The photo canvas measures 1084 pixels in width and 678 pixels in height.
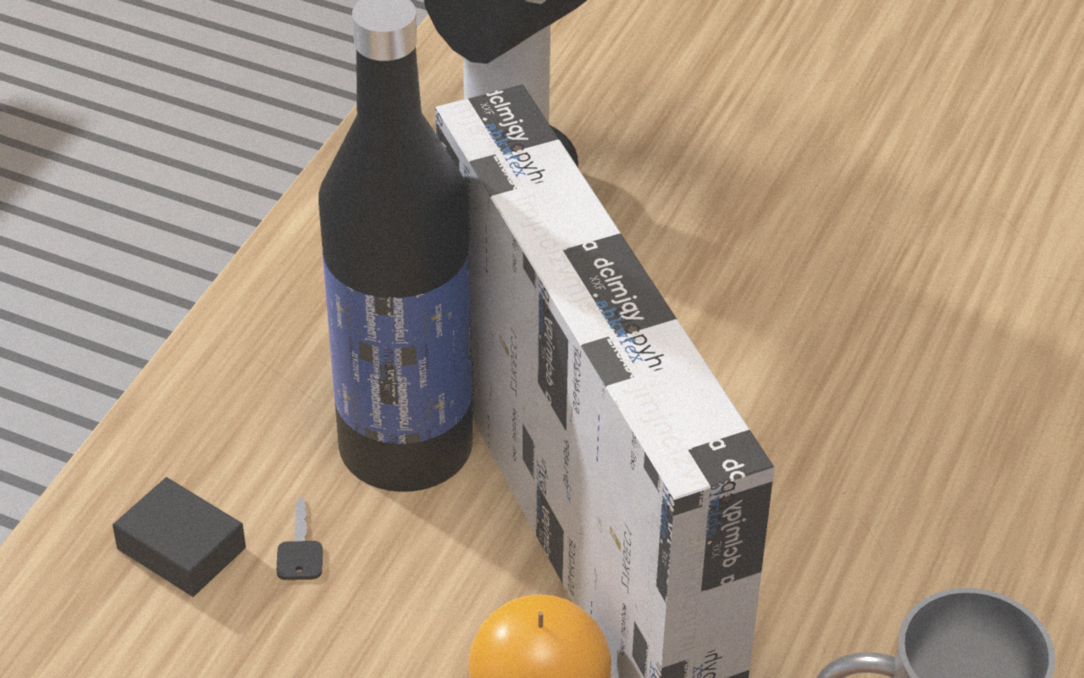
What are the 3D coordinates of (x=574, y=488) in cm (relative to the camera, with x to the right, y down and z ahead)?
(1.6, 7.5, 114.5)

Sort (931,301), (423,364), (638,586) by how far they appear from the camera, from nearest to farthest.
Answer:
1. (638,586)
2. (423,364)
3. (931,301)

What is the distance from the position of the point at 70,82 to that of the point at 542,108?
159.5 centimetres

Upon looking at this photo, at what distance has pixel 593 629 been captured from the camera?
1.128 meters

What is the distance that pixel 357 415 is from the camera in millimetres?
1229

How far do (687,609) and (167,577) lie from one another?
30.5 cm

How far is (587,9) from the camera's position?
157.0 cm

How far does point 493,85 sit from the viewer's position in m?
1.337

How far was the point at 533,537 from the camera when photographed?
1.240 metres

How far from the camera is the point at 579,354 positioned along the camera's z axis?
1.075 metres

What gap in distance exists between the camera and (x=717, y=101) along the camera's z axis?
59.13 inches

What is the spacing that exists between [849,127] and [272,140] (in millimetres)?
1386

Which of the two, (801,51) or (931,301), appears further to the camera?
(801,51)

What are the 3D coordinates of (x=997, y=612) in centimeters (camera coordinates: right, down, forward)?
(21.9, 13.1, 109.7)

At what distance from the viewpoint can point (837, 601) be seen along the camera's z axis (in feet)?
3.975

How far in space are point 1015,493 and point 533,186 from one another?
0.334m

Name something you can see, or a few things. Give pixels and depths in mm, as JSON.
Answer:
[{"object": "block", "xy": [179, 536], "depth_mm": 1210}, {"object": "box", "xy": [605, 408], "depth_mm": 1061}]

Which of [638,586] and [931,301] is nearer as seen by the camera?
[638,586]
